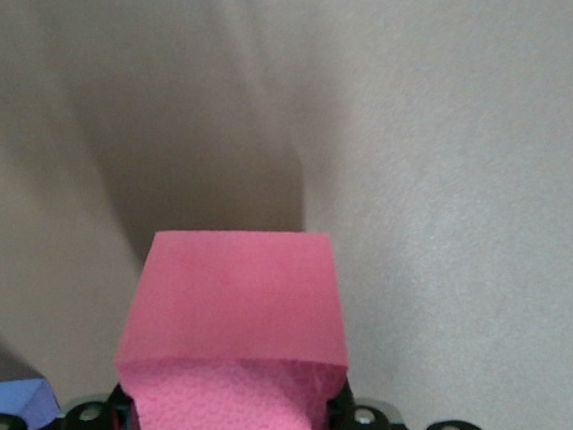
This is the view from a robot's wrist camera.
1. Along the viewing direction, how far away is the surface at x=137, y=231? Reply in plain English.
It's about 19.9 centimeters away.
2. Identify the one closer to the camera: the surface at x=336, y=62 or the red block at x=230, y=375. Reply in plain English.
I'd say the red block at x=230, y=375.
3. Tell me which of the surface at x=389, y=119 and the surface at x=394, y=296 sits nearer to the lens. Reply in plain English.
That would be the surface at x=389, y=119.
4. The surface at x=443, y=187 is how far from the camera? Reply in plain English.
Close to 18.5 centimeters.
